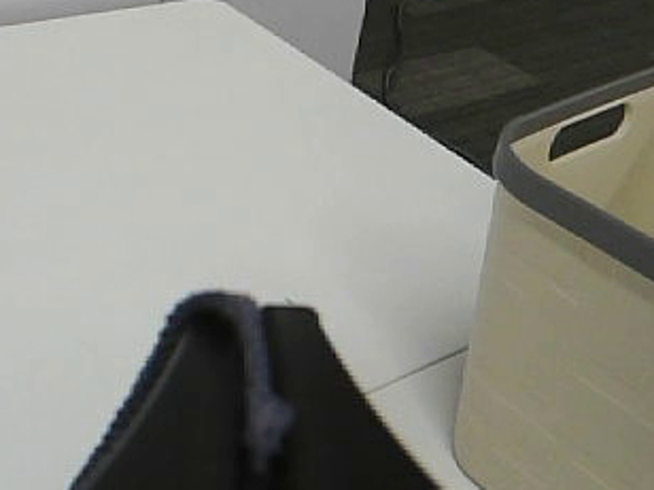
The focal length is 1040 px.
[request] Pixel (491, 348) is how far from the camera? I need it in mm. Roughly is fine. Digits only.
[reply] 590
[request] Give me the depth of pixel (640, 289). I need it in mm. Roughly is fine. Digits only.
[reply] 503
[request] How far is pixel (476, 47) from where the picture was taken? I need it in mm. Roughly is fine. Digits only.
[reply] 2968
[request] Where along the depth axis is pixel (423, 355), counting from the camera? I need it in mm. Roughly is fine. Digits only.
[reply] 728
